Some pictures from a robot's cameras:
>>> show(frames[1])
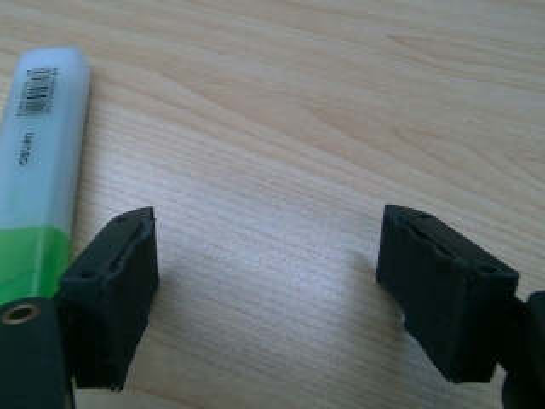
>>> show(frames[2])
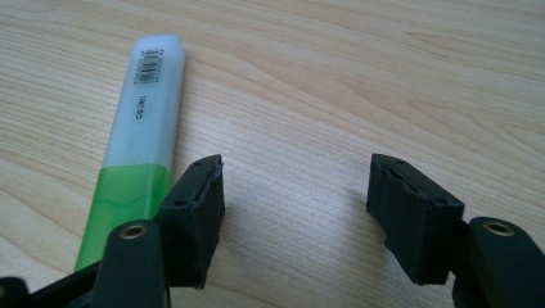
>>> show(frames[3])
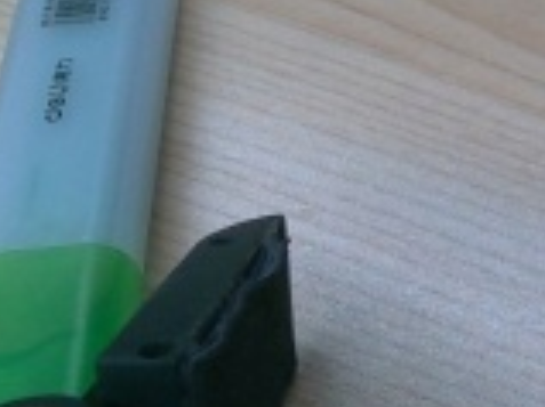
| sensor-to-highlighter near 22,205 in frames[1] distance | 97 millimeters |
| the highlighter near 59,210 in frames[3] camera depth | 114 millimeters |
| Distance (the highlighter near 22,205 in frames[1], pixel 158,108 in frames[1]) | 62 millimeters |
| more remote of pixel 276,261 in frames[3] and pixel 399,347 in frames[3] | pixel 399,347 in frames[3] |
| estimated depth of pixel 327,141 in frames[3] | 129 millimeters |
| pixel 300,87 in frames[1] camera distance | 150 millimeters |
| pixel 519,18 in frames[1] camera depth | 185 millimeters |
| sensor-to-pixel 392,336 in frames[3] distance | 109 millimeters |
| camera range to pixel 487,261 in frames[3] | 111 millimeters |
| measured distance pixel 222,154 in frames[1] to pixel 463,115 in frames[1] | 95 millimeters |
